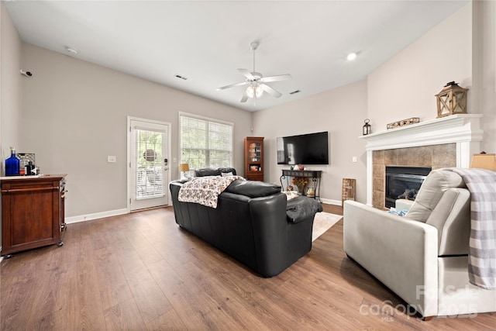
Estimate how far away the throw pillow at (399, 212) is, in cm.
172.5
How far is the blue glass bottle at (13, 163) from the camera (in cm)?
206.6
